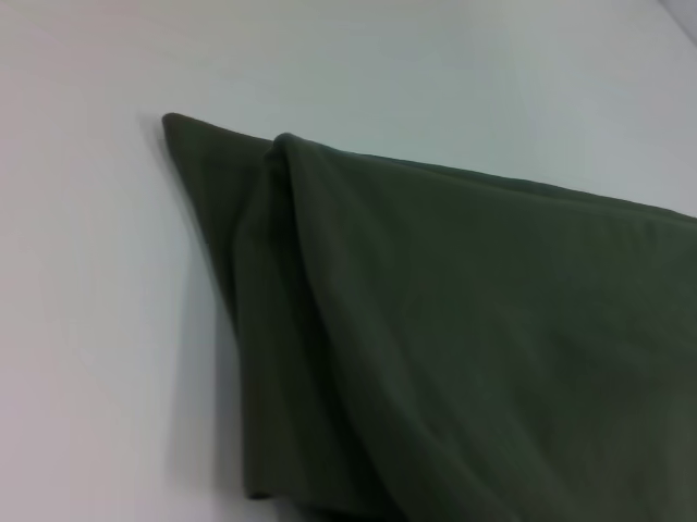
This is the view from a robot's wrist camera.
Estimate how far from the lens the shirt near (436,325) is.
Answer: about 288 millimetres
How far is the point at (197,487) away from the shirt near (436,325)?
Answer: about 130 millimetres
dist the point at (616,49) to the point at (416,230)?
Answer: about 528 millimetres
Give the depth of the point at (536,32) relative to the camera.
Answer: about 618 millimetres
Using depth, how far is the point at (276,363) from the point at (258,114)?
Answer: about 140 millimetres
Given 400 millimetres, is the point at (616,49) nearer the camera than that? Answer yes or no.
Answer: no
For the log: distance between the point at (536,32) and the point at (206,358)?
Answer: about 517 millimetres
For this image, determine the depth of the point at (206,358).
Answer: about 224 millimetres
